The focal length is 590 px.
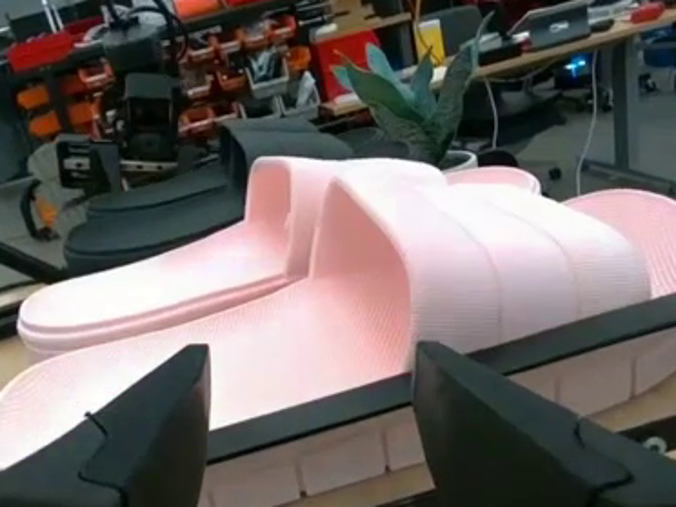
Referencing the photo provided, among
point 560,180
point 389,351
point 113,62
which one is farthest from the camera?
point 560,180

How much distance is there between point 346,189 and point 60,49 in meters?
2.57

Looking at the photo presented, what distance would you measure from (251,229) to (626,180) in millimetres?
3091

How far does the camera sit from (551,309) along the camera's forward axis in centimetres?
16.7

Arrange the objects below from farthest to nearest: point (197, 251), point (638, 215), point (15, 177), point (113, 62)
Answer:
point (15, 177) > point (113, 62) > point (197, 251) > point (638, 215)

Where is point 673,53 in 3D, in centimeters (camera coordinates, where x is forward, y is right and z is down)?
(450.7, 234.3, -141.4)

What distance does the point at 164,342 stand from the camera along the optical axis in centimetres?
21.5

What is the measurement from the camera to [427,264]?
0.16 meters

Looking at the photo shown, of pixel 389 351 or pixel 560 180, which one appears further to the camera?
pixel 560 180

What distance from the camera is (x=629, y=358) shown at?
17.7 cm

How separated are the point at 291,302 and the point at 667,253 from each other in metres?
0.13

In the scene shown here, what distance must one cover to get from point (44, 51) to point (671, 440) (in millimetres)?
2689

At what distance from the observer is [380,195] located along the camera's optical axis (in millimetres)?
201

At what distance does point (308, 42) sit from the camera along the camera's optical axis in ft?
7.64

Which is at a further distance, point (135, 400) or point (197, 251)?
point (197, 251)

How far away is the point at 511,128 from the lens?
294.9 cm

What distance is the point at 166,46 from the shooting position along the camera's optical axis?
0.61 metres

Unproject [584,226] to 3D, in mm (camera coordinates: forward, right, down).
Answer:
(188, 73, -8)

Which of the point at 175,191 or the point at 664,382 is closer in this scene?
the point at 664,382

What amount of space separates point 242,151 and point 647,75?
487.4 cm

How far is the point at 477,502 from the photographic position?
83 mm

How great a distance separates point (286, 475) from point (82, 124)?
8.370 ft

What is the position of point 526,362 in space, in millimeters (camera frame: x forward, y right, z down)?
(157, 47, 28)
